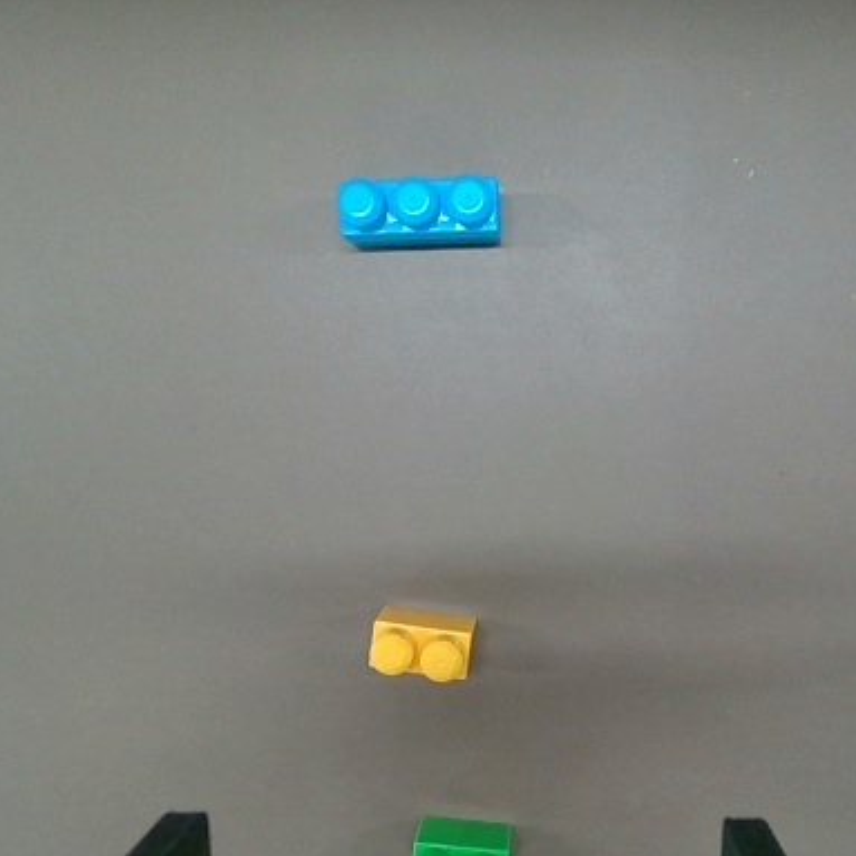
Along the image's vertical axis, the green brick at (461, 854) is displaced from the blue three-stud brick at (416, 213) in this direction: down.
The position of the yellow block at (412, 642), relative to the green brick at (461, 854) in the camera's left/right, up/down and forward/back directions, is 2.9 centimetres left, 14.3 centimetres up and 2.2 centimetres back.
